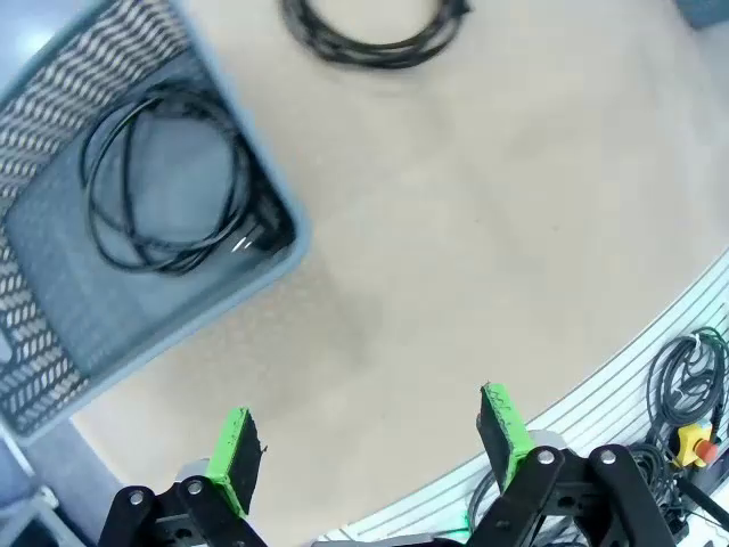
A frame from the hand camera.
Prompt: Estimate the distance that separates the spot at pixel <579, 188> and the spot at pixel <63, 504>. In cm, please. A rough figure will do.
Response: 224

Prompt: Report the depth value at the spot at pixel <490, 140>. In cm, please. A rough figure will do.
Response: 34

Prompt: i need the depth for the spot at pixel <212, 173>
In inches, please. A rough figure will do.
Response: 13

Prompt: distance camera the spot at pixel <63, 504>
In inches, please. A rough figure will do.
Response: 53

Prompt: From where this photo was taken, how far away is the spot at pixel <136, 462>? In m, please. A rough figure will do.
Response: 0.37

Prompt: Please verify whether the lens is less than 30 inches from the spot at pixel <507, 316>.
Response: Yes.

